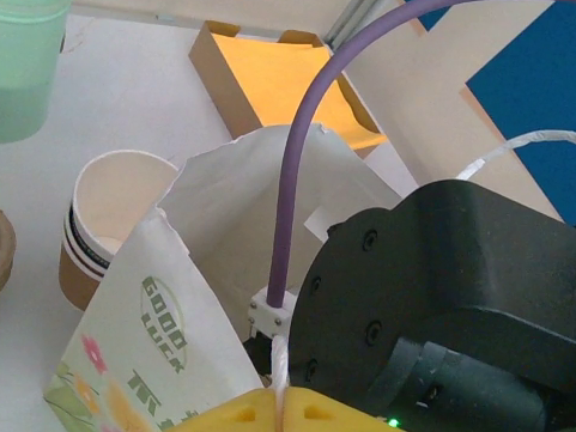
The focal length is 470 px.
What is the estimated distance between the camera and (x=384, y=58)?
34.09 inches

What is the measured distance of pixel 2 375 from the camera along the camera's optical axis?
12.80 inches

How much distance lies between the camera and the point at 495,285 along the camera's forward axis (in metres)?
0.093

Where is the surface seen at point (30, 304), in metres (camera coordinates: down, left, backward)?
(0.070, 0.204, -0.361)

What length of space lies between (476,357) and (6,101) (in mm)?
417

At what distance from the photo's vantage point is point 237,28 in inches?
25.25

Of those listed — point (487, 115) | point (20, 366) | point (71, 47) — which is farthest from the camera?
point (487, 115)

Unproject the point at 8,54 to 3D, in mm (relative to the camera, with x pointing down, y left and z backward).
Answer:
(-122, 210, -351)

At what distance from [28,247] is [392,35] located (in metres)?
0.704

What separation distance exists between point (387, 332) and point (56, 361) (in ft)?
1.068

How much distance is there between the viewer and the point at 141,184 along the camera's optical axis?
35.2 cm

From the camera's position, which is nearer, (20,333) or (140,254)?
(140,254)

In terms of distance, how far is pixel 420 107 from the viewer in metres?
0.829

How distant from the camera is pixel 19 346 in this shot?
0.341m

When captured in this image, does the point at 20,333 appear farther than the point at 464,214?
Yes

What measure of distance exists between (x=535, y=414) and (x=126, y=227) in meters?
0.342

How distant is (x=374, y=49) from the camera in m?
0.879

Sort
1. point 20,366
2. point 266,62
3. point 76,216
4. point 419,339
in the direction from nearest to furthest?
point 419,339
point 76,216
point 20,366
point 266,62

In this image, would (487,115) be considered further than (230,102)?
Yes

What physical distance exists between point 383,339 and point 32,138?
442mm

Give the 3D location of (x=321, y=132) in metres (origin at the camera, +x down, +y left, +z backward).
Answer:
(-0.040, -0.016, -0.228)

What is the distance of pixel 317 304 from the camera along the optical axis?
0.453 ft

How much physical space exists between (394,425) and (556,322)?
1.66 inches
